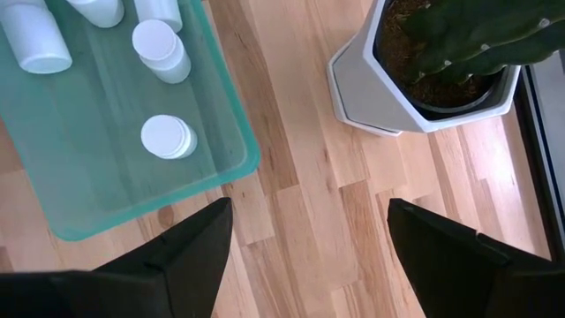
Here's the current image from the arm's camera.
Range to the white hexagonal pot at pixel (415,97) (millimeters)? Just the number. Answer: 232
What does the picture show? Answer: A black gripper is above a wooden surface with a green tray of white bottles and a cactus in a white pot.
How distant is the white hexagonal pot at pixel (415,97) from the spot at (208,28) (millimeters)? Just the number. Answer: 231
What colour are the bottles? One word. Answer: White
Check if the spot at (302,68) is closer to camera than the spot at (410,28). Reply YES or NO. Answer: NO
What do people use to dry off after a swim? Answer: A towel
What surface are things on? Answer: A light wooden surface
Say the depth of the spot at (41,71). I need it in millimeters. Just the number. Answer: 276
